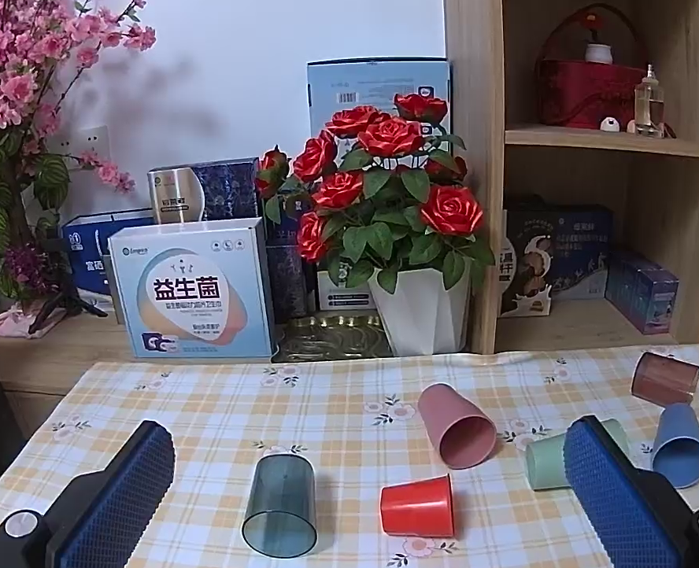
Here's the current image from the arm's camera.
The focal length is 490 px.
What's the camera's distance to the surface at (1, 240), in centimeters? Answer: Approximately 90 cm
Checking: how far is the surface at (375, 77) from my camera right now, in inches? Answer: Approximately 33 in
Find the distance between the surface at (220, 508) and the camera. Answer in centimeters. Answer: Approximately 47 cm
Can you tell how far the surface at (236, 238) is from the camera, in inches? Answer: Approximately 30 in
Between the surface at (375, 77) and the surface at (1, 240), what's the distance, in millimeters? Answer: Approximately 900 mm
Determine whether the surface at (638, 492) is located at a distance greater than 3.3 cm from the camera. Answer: Yep
